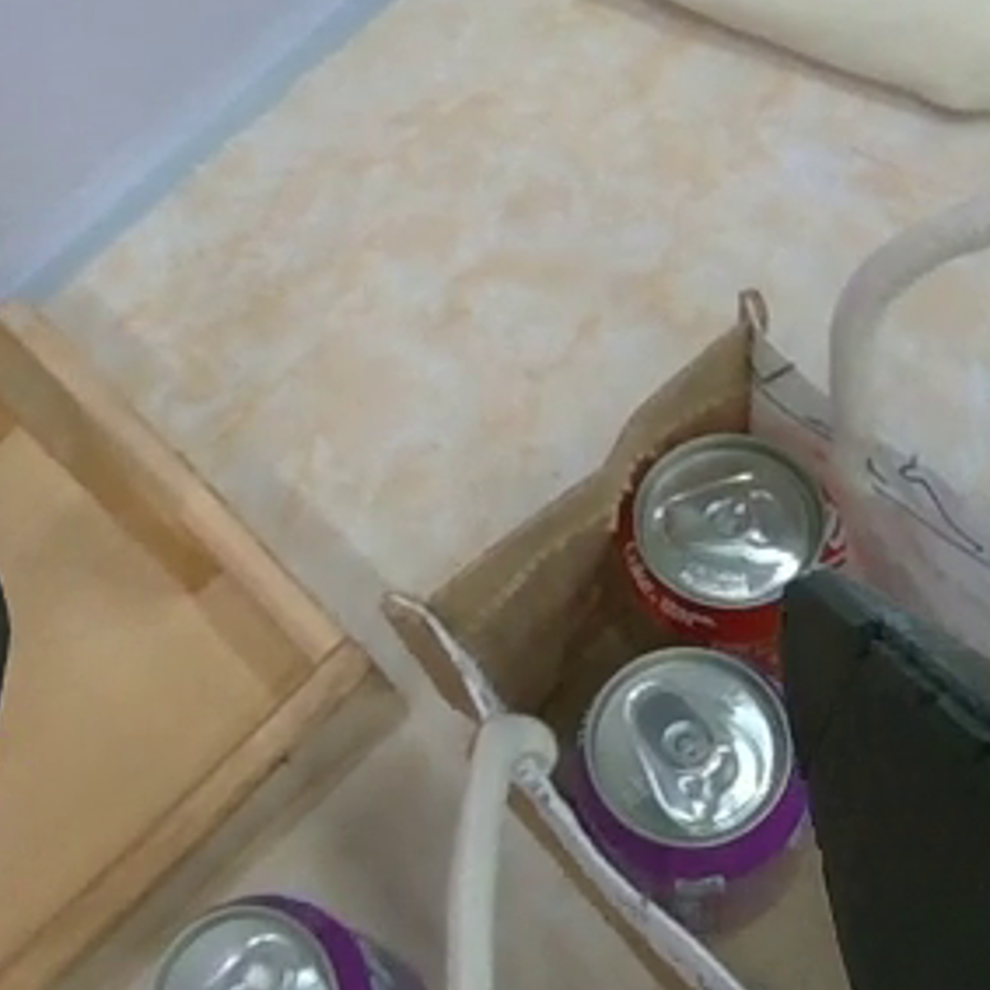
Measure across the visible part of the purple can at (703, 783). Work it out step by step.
True size ≈ 7.0 cm
Edges: (605, 685), (788, 868)
Size in the image = √((788 - 605)² + (868 - 685)²) = 259 px
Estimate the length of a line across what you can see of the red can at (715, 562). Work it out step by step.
True size ≈ 6.2 cm
Edges: (672, 638), (779, 453)
Size in the image = √((779 - 672)² + (638 - 453)²) = 214 px
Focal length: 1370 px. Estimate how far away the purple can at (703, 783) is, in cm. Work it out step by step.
Depth = focal length · true size / size in the image = 1370 · 7.0 / 259 = 37.0 cm
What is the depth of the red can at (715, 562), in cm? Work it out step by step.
Depth = focal length · true size / size in the image = 1370 · 6.2 / 214 = 39.7 cm
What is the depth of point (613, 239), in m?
0.584
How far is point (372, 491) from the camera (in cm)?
55.4
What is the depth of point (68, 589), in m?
0.559
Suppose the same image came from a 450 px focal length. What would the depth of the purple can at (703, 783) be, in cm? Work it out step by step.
Depth = focal length · true size / size in the image = 450 · 7.0 / 259 = 12.2 cm
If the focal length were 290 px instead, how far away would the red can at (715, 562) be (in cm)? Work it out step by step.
Depth = focal length · true size / size in the image = 290 · 6.2 / 214 = 8.4 cm
